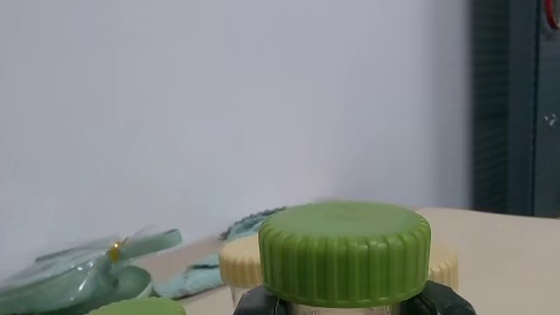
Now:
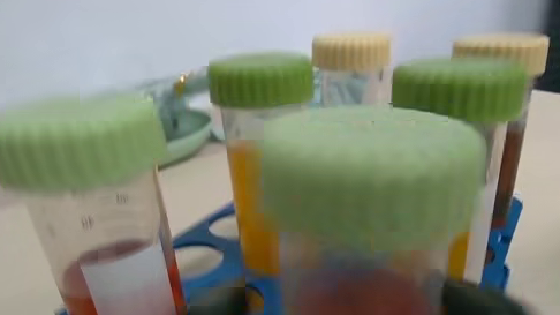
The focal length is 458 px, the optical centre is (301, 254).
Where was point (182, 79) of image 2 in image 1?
[116, 245]
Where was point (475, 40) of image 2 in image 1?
hidden
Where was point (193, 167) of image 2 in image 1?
out of view
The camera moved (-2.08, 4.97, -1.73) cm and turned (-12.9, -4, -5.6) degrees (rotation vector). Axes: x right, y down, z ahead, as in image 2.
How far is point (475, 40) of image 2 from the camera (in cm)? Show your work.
In image 1: hidden, so can't triangulate
Depth by eye ≈ 16.3 cm
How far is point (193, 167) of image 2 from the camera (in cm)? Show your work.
In image 1: out of view, so can't triangulate
Depth by eye ≈ 42.5 cm
